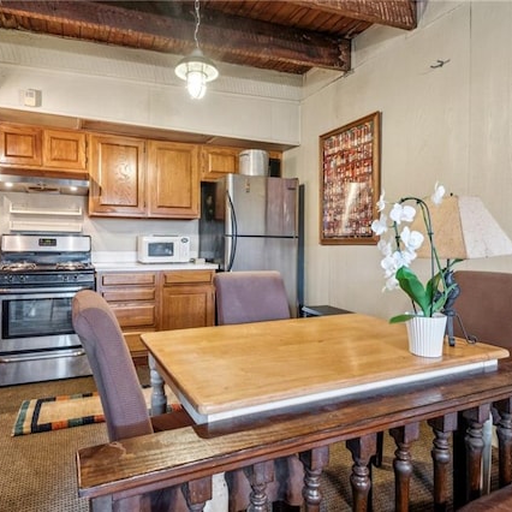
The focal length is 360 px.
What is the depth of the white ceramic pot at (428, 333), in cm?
117.6
